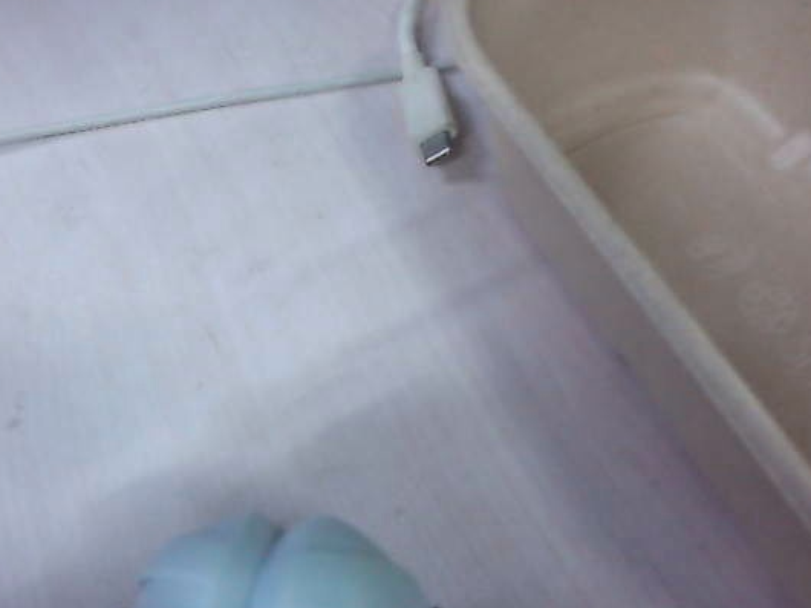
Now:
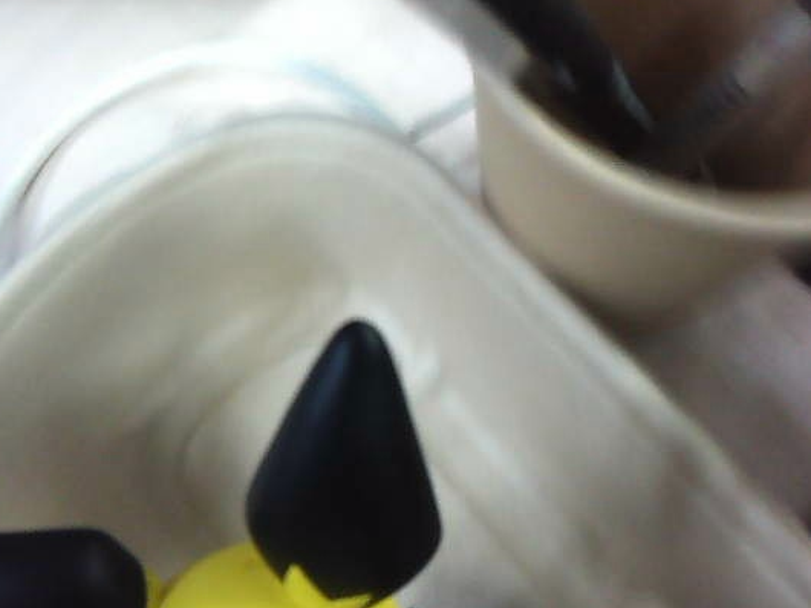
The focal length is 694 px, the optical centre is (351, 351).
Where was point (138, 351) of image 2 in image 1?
[570, 58]
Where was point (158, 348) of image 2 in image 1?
[580, 68]
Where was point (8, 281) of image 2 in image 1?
out of view
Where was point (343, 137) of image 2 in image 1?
out of view
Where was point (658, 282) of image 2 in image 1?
out of view
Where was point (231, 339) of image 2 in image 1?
[626, 96]
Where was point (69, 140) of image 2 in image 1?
out of view
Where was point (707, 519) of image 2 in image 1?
out of view
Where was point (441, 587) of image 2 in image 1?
out of view
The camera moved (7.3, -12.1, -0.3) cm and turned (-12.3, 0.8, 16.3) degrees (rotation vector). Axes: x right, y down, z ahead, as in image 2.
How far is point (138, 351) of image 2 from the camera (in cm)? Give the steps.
In image 1: (570, 58)
Lens distortion: small
Corrected for the turn = (570, 58) rotated by (12.3, -0.8, -16.3) degrees = (463, -193)
Shift in y = -193 - 351 = -544 px
Pixels from centre = -193 - 351 = -544 px
Depth = (focal length × move down - pixels from centre × move ahead) / shift = (694 × (-12.1) - (-544) × (-0.3)) / (-544) = (-8397.4 - 163.2) / (-544) = -8560.6 / (-544) = 15.7 cm
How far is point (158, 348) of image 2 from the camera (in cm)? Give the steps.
In image 1: (580, 68)
Lens distortion: small
Corrected for the turn = (580, 68) rotated by (12.3, -0.8, -16.3) degrees = (476, -184)
Shift in y = -184 - 348 = -532 px
Pixels from centre = -184 - 351 = -535 px
Depth = (focal length × move down - pixels from centre × move ahead) / shift = (694 × (-12.1) - (-535) × (-0.3)) / (-532) = (-8397.4 - 160.5) / (-532) = -8557.9 / (-532) = 16.1 cm
